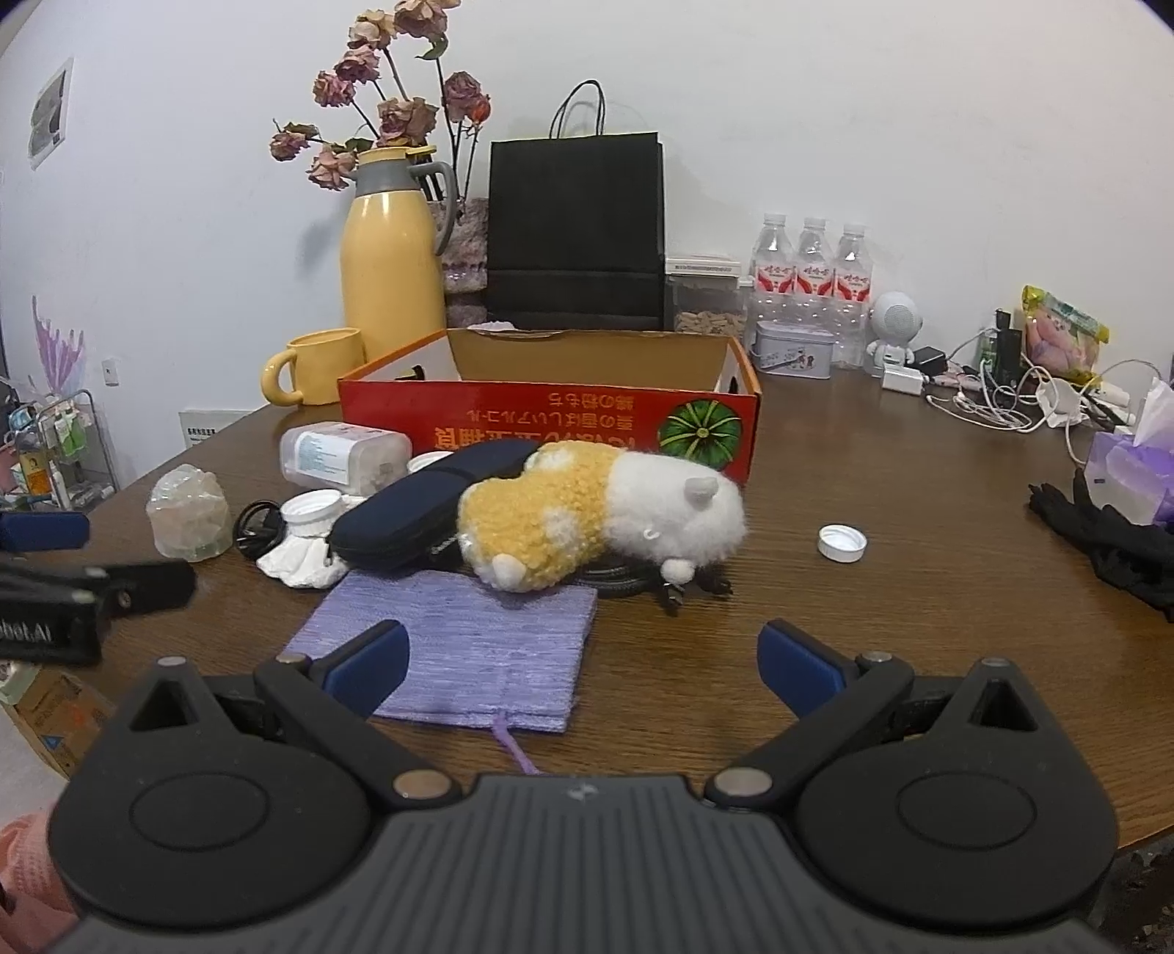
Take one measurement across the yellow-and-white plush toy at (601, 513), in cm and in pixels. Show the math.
Real size: about 12.9 cm
Opposite edges: (458, 520), (743, 507)
Size in the image = sqrt((743 - 458)^2 + (520 - 507)^2) = 285 px
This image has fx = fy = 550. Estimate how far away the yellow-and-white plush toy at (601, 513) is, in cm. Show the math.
Depth = focal length * real size / size in the image = 550 * 12.9 / 285 = 24.9 cm
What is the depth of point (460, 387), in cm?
38.3
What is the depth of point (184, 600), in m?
0.157
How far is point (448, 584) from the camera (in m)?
0.266
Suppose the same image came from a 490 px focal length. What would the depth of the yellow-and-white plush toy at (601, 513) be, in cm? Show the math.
Depth = focal length * real size / size in the image = 490 * 12.9 / 285 = 22.2 cm
